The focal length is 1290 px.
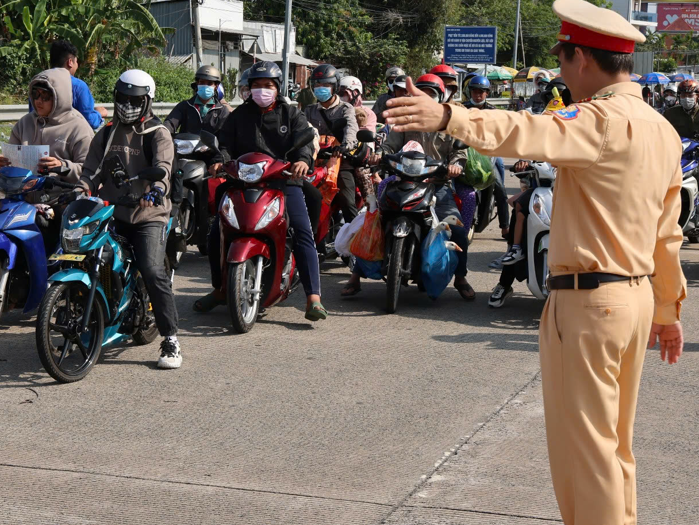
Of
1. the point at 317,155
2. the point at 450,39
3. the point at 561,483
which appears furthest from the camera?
the point at 450,39

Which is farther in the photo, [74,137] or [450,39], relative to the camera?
[450,39]

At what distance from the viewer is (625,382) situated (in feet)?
13.7

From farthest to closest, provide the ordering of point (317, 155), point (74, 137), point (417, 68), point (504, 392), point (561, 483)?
point (417, 68)
point (317, 155)
point (74, 137)
point (504, 392)
point (561, 483)

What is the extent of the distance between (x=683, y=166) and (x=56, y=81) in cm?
587

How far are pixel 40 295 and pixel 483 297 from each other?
375cm

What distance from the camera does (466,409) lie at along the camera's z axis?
22.4 ft

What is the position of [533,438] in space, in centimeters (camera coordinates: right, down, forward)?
(88, 84, 625)

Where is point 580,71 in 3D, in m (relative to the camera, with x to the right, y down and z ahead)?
(0.73, -0.60, 4.09)

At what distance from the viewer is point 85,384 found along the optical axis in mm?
7118

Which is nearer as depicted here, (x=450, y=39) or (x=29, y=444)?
(x=29, y=444)

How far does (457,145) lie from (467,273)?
1603mm

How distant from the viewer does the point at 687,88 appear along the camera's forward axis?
1471 cm

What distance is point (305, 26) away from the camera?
57.5 meters

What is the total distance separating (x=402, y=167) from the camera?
9618 mm

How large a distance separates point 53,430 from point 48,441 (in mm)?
197

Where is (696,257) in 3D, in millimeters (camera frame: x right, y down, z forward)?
(3449, -52, 13029)

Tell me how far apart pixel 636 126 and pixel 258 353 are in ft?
14.8

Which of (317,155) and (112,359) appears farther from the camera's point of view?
(317,155)

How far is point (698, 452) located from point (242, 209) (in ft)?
11.9

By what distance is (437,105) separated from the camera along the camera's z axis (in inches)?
139

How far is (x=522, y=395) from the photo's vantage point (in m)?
7.13

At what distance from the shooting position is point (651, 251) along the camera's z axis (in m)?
4.15
